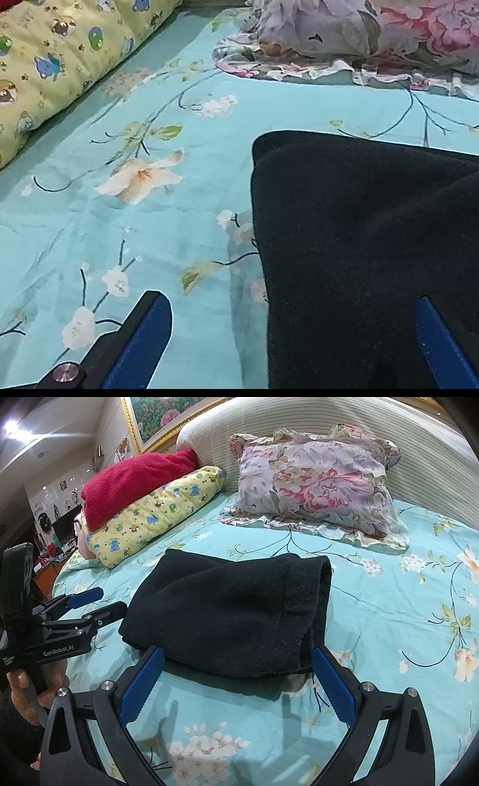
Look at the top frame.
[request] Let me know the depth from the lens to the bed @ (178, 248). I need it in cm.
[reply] 24.4
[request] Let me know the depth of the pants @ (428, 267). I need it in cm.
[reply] 15.5
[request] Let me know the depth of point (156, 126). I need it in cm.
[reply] 35.4
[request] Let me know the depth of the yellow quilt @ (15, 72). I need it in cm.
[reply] 32.9
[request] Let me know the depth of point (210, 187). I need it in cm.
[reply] 28.4
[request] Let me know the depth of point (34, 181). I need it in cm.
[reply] 31.0
